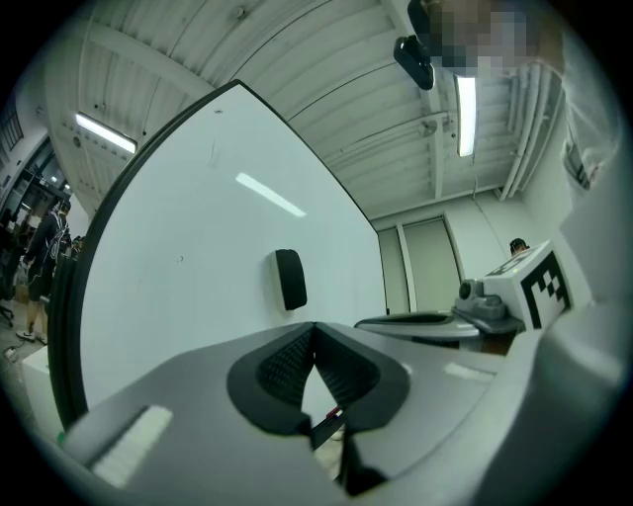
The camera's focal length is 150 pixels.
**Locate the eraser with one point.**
(290, 280)

